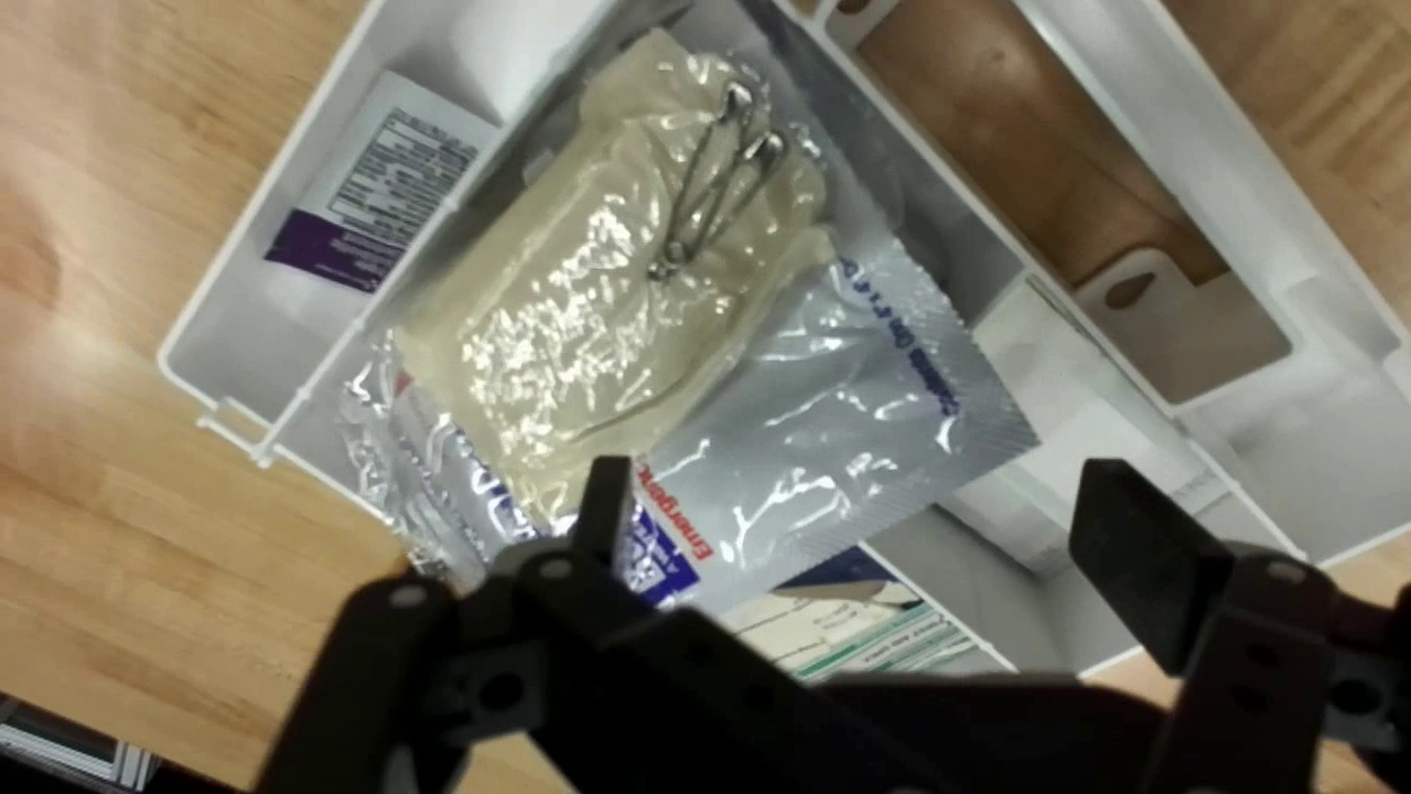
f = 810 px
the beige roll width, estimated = 5.5 cm
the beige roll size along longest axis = 9.6 cm
